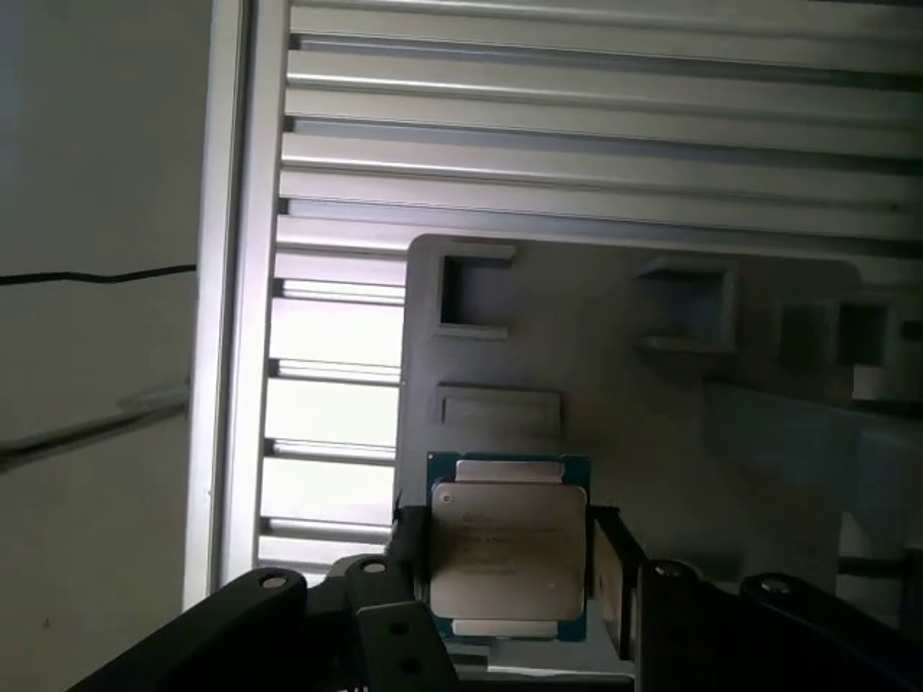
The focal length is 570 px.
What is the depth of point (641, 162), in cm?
27.4
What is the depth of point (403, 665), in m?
0.08
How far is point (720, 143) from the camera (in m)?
0.27
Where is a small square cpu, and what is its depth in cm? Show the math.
Position in the image: (508, 526)
Opposite edges: (506, 637), (509, 455)
Size in the image = √((509 − 506)² + (637 − 455)²) = 182 px
Physical size ≈ 5.0 cm
Distance from the camera = focal length × physical size ÷ size in the image = 570 × 5.0 ÷ 182 = 15.7 cm
